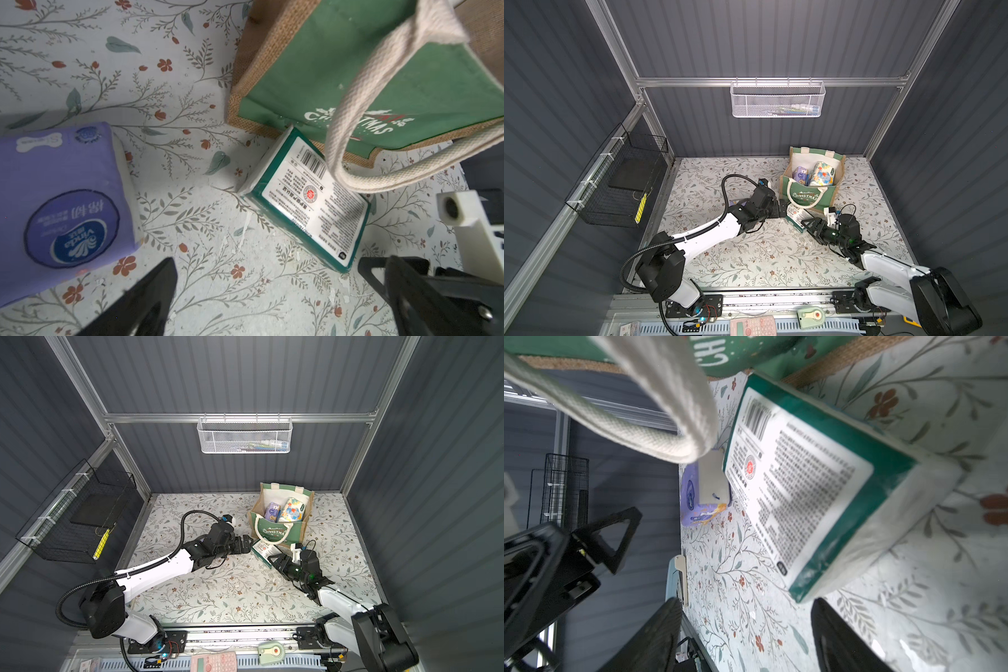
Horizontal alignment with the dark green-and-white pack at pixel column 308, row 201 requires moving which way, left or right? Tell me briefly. Right!
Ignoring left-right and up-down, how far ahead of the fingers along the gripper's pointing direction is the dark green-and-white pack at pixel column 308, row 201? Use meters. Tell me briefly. The dark green-and-white pack at pixel column 308, row 201: 0.112 m.
